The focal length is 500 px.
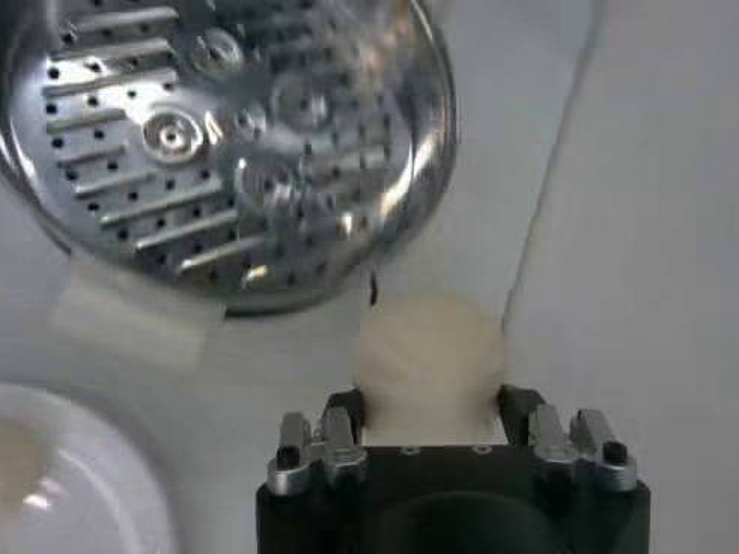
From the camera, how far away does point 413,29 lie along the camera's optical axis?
15.07 inches

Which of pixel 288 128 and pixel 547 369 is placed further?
pixel 547 369

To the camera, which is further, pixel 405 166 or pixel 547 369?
pixel 547 369

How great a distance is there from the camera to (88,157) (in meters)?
0.343

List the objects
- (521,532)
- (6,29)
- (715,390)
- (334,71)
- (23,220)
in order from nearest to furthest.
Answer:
(521,532) < (6,29) < (334,71) < (23,220) < (715,390)

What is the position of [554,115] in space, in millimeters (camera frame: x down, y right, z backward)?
(-227, 260, -679)

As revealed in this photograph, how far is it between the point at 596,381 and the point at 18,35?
654 millimetres

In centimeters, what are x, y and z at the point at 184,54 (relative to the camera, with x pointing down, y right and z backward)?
(-16.2, -13.4, -37.5)

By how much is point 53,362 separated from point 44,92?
22.8 cm

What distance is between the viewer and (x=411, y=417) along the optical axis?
0.223 meters

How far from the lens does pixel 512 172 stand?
2.104 ft

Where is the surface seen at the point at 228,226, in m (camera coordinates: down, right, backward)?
(-0.036, -0.101, -0.367)

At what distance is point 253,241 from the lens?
371mm

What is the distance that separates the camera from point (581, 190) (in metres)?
0.662

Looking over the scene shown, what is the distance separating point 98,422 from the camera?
1.402 feet

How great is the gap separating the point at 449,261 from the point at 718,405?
0.469m

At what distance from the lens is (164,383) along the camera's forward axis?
470 mm

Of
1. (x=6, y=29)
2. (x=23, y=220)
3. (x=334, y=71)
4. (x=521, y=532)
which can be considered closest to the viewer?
(x=521, y=532)

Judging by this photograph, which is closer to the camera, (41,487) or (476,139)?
(41,487)

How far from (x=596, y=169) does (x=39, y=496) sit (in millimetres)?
723

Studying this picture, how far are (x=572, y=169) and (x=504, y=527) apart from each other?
0.626 meters

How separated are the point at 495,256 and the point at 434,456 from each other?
483 millimetres

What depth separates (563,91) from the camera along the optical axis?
0.690m
